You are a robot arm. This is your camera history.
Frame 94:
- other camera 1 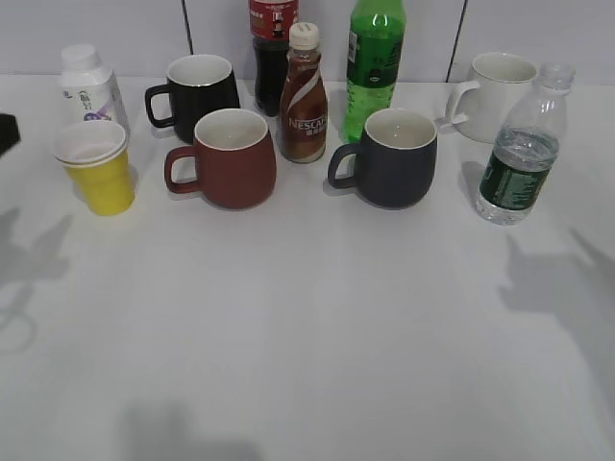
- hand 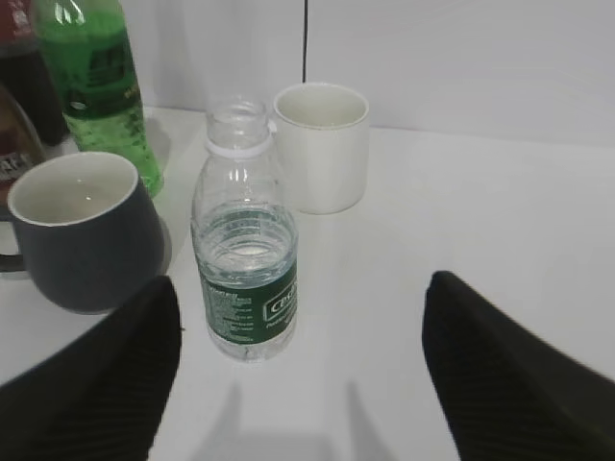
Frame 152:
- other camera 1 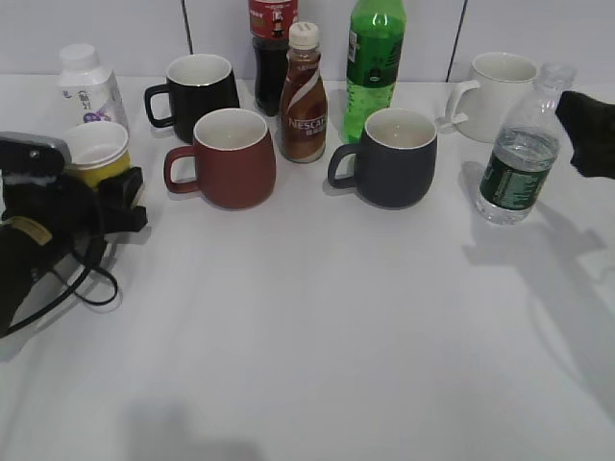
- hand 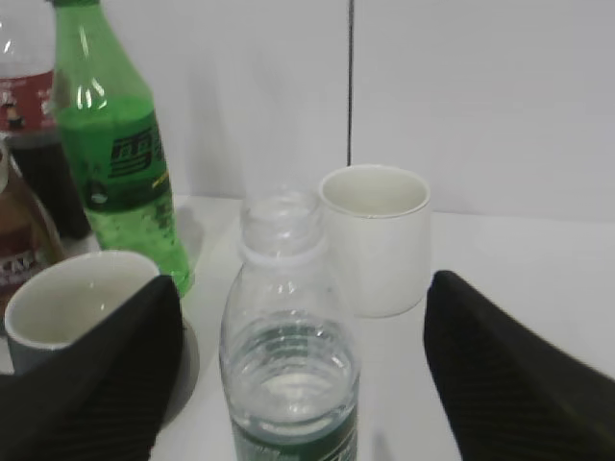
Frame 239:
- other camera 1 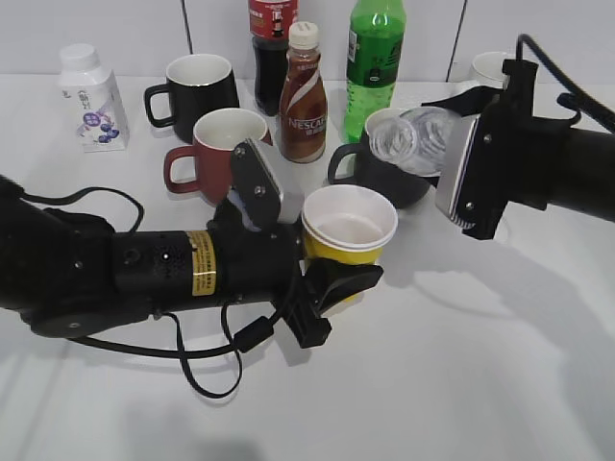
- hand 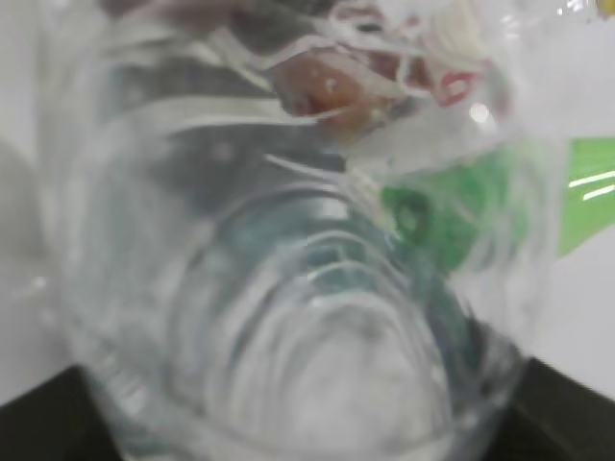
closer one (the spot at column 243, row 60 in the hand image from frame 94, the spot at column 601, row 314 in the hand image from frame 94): The spot at column 601, row 314 in the hand image from frame 94
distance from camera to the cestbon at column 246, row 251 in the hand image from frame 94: 23.3 centimeters
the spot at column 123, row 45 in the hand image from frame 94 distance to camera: 33.4 centimeters
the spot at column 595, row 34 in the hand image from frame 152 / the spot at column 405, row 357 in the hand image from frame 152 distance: 27.0 centimeters
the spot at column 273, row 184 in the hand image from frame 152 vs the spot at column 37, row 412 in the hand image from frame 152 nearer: The spot at column 37, row 412 in the hand image from frame 152
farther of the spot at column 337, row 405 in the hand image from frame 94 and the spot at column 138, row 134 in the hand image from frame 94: The spot at column 138, row 134 in the hand image from frame 94
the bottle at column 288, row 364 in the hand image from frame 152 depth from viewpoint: 17.0 centimeters
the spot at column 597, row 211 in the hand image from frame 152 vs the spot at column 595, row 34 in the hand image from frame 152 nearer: The spot at column 595, row 34 in the hand image from frame 152
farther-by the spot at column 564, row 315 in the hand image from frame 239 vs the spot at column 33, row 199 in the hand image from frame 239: 17.3 centimeters
